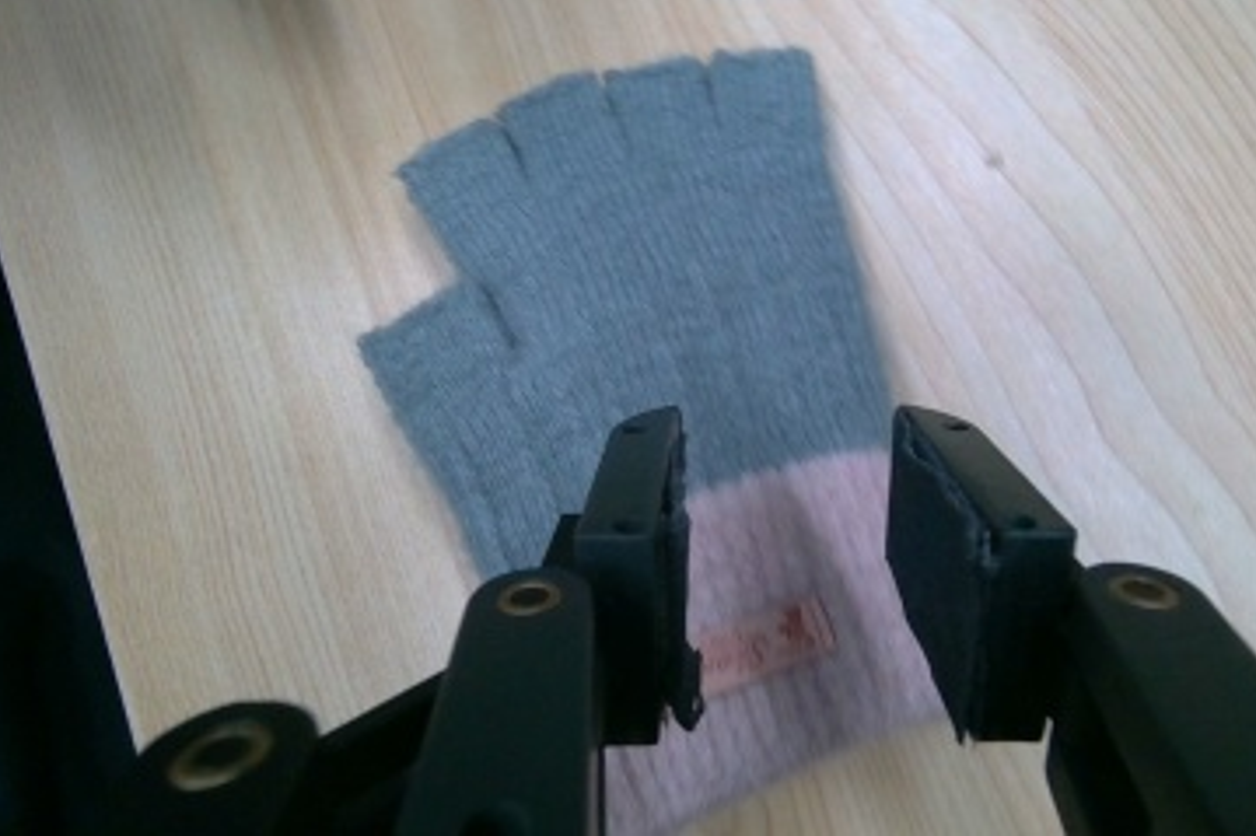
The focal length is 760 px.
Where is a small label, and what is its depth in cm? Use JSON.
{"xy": [764, 645], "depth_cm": 13.3}
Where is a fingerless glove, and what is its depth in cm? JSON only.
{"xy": [638, 313], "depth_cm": 16.6}
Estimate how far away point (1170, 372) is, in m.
0.170
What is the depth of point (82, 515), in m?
0.176
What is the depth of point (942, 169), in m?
0.178
